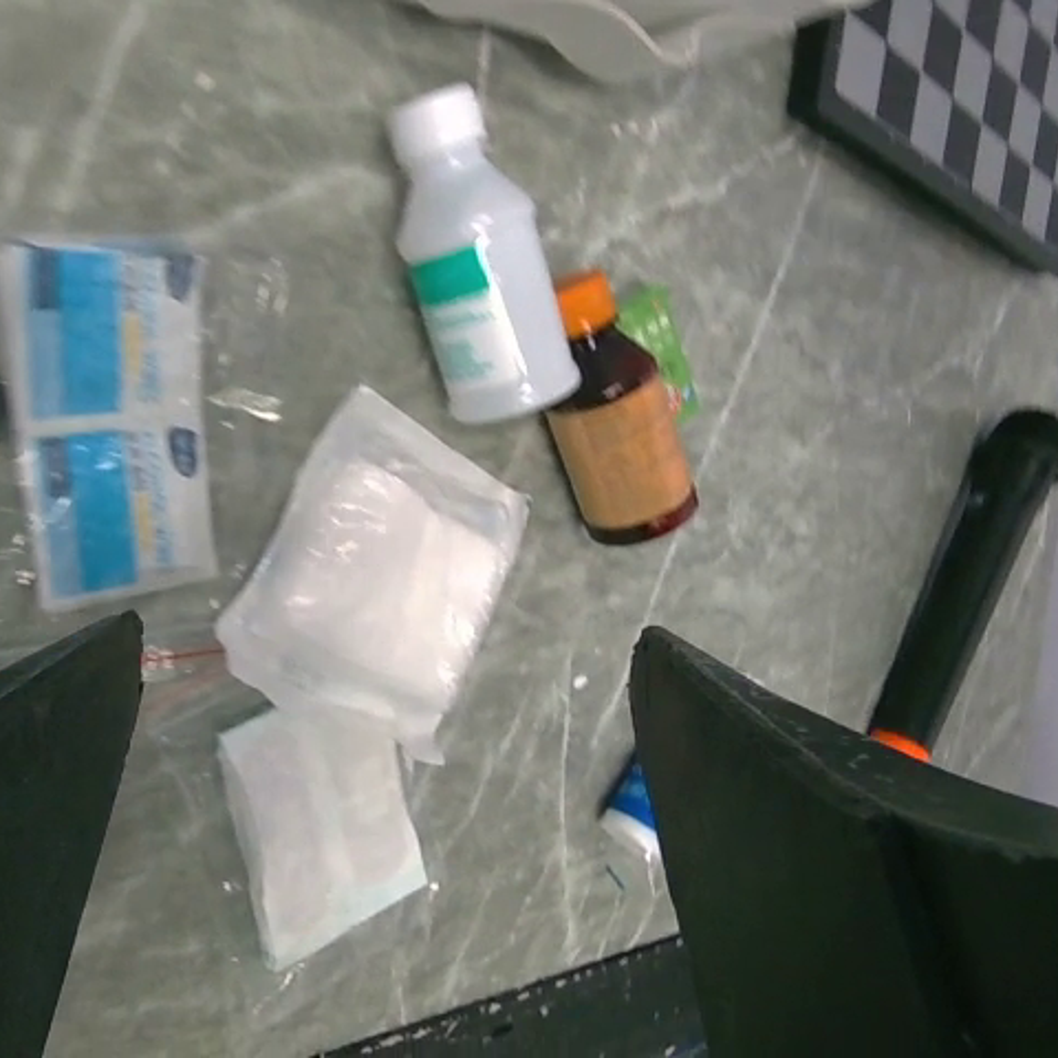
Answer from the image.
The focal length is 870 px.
### How long is the white bottle, as best you can tell, in mm? Leave out the unit.
101

